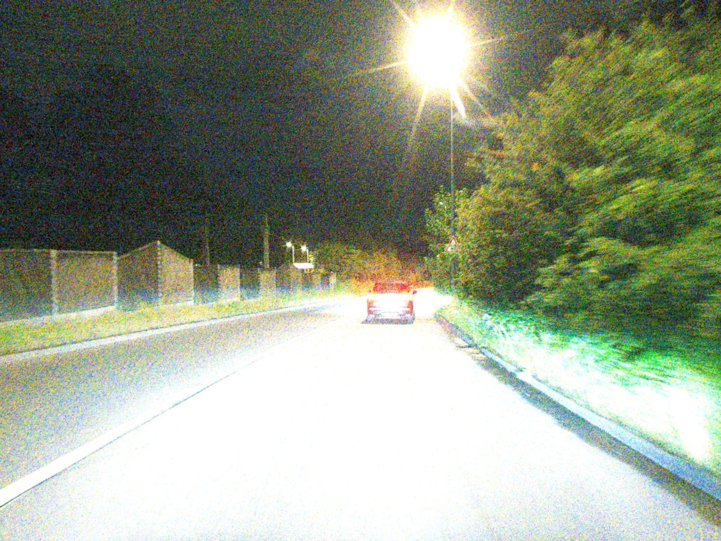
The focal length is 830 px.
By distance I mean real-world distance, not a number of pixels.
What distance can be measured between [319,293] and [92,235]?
66.2 ft

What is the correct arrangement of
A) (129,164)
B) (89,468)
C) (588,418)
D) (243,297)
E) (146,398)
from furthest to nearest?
(129,164) > (243,297) > (146,398) > (588,418) > (89,468)

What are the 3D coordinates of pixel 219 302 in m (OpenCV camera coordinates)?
(-6.10, 1.34, 35.70)

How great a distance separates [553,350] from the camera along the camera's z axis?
12.0 meters

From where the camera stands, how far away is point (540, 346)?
1231 cm

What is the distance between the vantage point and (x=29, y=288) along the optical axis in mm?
18726

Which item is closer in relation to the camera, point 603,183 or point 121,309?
point 603,183

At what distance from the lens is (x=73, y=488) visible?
6.05 metres

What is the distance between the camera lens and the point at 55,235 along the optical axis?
55.5m

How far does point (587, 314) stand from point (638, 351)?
2.35 ft

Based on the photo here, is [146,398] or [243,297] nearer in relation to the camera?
[146,398]

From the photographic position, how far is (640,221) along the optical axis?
9346 mm

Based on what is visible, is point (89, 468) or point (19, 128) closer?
point (89, 468)

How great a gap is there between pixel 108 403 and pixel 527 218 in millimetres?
7493

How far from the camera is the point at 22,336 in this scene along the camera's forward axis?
55.5 ft

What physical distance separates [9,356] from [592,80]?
37.8ft

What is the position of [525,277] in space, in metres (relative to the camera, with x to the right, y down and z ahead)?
(3.20, 0.13, 15.98)

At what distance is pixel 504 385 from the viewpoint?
40.8 ft

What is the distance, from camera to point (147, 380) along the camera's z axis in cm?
1279

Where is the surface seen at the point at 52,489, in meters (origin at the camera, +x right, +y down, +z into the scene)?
(-2.26, 1.53, 6.04)

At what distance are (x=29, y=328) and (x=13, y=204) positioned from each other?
103ft

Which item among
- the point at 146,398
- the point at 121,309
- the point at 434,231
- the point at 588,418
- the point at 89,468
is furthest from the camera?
the point at 434,231

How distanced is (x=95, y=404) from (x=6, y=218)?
40568 millimetres
